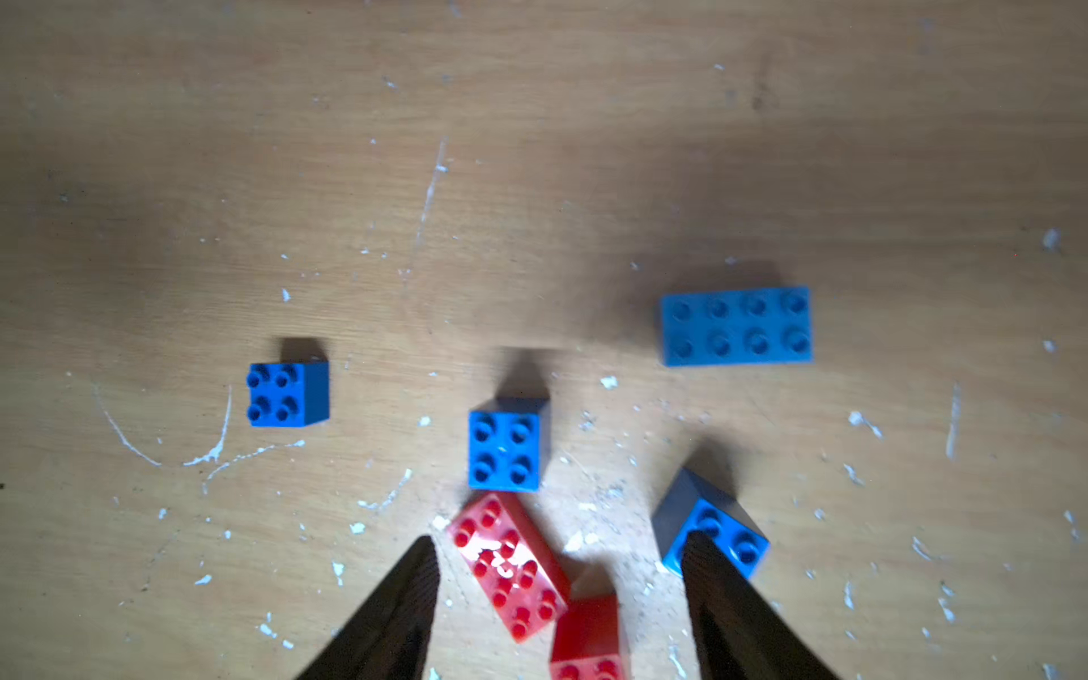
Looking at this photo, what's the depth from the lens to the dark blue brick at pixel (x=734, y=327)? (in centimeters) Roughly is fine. 17 centimeters.
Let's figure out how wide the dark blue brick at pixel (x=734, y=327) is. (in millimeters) 30 millimeters.
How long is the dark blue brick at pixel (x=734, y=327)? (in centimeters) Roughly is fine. 6 centimeters.
